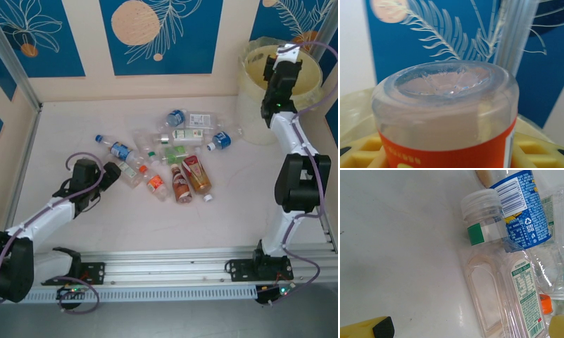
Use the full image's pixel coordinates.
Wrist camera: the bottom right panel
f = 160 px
- I want to know the distance between the gripper fingertips and the blue-labelled bottle near (x=522, y=207). No need to be exact.
- About 5 in.
